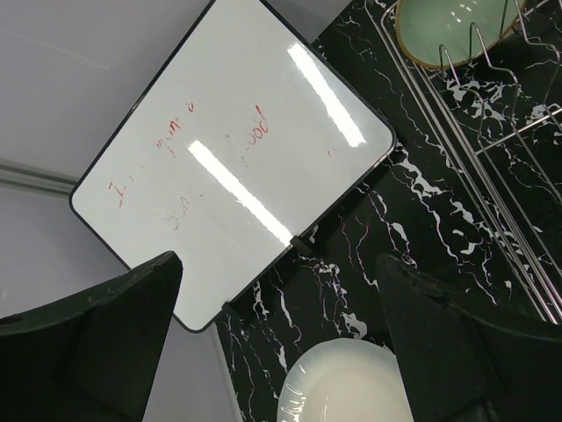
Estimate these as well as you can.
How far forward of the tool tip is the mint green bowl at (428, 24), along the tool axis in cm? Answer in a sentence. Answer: In the gripper's forward direction, the gap from the tips to the mint green bowl measures 29 centimetres.
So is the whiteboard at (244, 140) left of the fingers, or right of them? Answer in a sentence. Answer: From the hand's current position, the whiteboard is to the left.
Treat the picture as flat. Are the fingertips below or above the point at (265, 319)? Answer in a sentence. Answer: The fingertips appear above the point at (265, 319) in the picture.
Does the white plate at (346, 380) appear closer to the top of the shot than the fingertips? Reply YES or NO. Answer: NO.
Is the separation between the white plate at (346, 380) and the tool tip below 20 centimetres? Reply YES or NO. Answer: NO
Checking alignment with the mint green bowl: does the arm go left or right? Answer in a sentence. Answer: The side of the gripper that the mint green bowl is on is the right.
